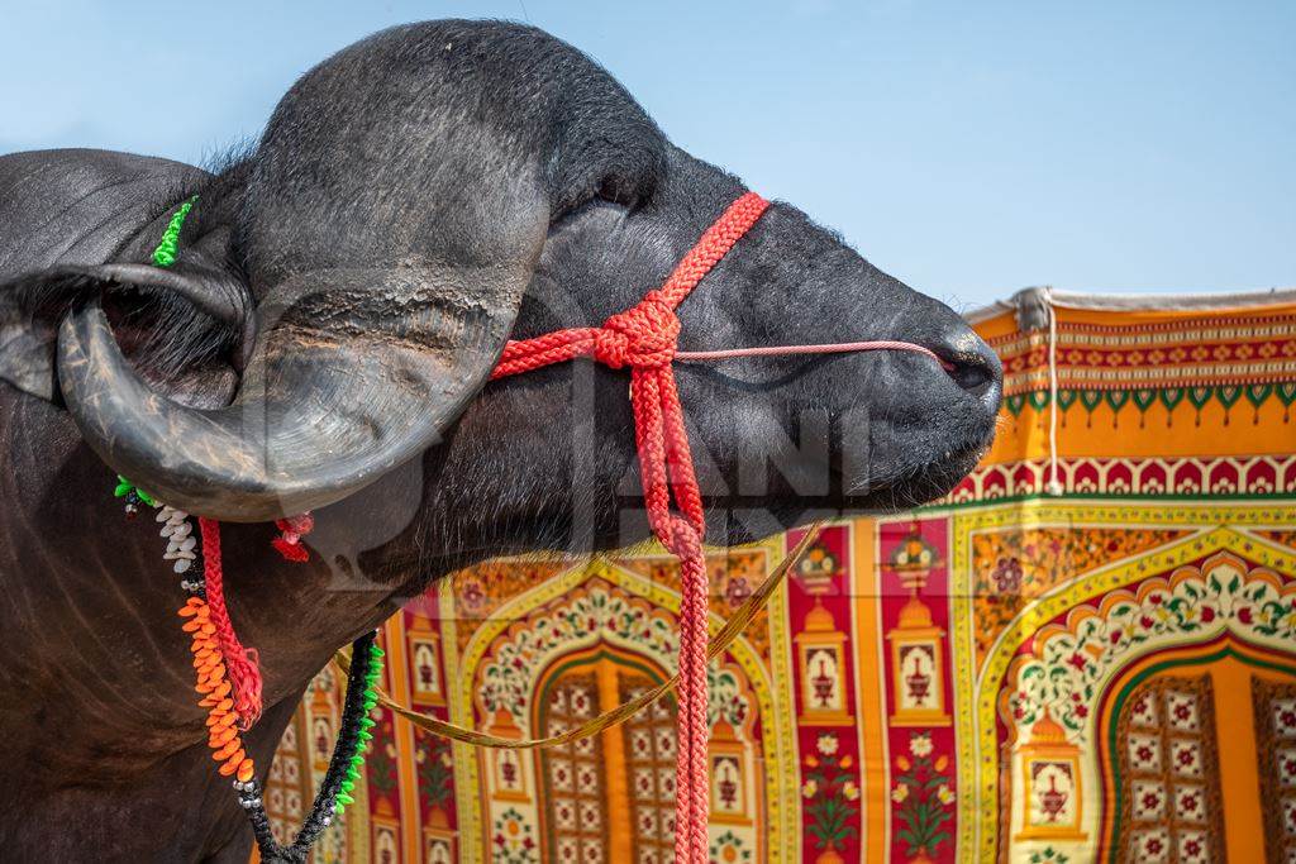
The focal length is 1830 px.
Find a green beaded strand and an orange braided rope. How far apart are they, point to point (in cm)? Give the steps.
Green beaded strand: pixel (363, 730), depth ≈ 172.2 cm
Orange braided rope: pixel (215, 692), depth ≈ 140.8 cm
Gap in the image plane ≈ 10.3 cm
Depth gap = 172.2 − 140.8 = 31.4 cm
Distance = √(gap in the image plane² + depth gap²) = √(10.3² + 31.4²) = 33.0 cm
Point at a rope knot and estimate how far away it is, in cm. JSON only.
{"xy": [639, 335], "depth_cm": 140.6}
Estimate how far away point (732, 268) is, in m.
1.469
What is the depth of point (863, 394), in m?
1.437
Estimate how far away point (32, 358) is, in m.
1.306
